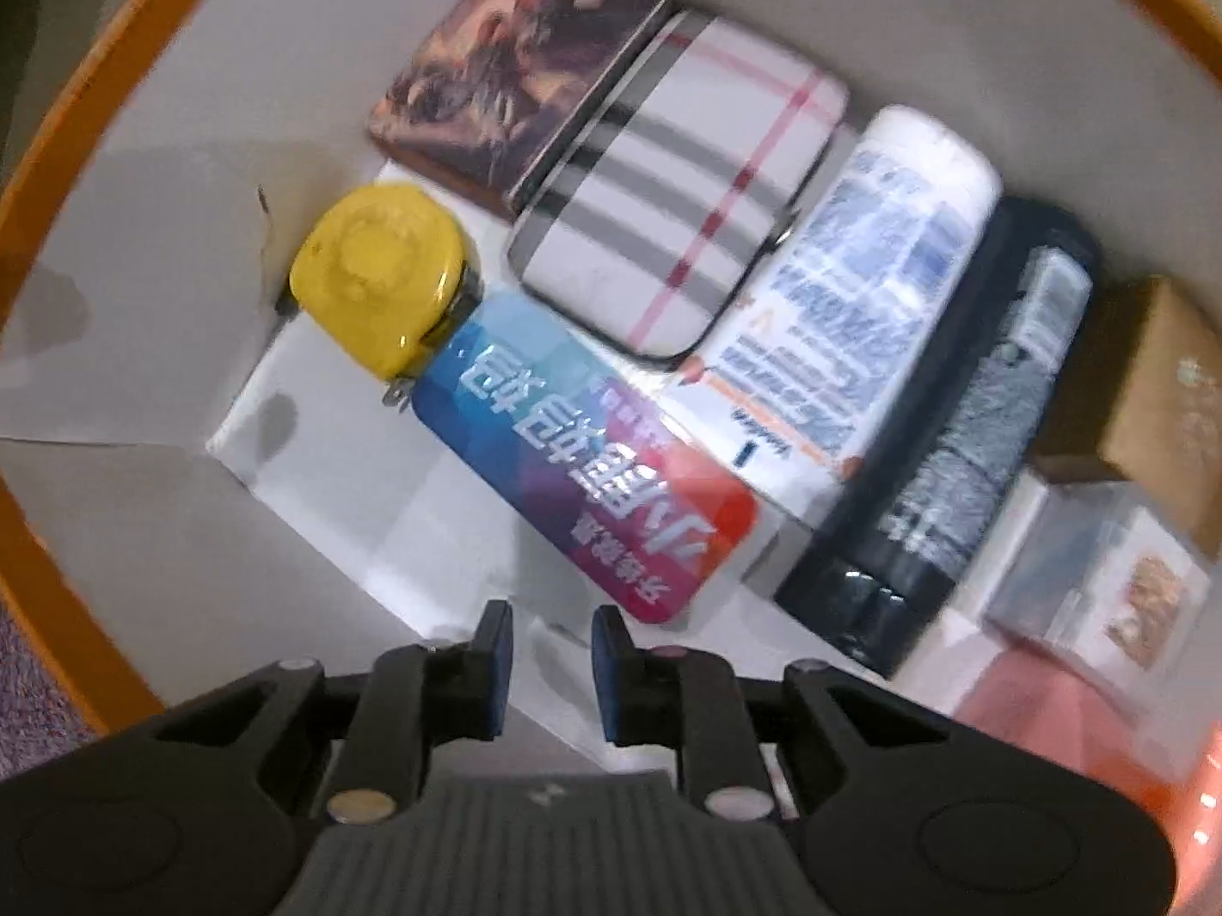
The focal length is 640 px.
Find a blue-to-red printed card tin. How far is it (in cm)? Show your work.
Pixel: (590, 474)
Opposite edges: (453, 336), (711, 573)
Apparent span = √((711 - 453)² + (573 - 336)²) = 350 px
Real span ≈ 9.9 cm
Depth = focal length × real span / apparent span = 640 × 9.9 / 350 = 18.1 cm
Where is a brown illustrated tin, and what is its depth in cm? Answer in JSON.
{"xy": [512, 61], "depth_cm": 16.5}
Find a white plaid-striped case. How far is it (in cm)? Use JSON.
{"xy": [676, 181], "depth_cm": 16.1}
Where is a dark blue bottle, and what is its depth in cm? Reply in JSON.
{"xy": [968, 439], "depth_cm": 13.7}
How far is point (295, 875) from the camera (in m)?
0.04
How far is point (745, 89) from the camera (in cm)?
15.2
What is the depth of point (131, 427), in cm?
17.2
